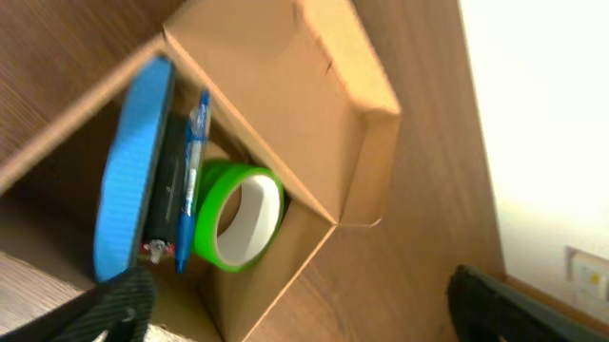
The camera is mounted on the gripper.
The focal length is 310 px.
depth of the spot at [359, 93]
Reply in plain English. Maybe 0.316 metres.
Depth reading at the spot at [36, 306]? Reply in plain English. That's 0.245 metres.
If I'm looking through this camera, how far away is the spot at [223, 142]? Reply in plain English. Close to 0.291 metres.
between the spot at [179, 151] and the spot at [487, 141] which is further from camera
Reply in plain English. The spot at [487, 141] lies farther out.
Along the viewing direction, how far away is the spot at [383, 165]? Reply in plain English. About 0.292 metres from the camera.
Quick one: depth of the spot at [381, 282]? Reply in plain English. About 0.500 metres.
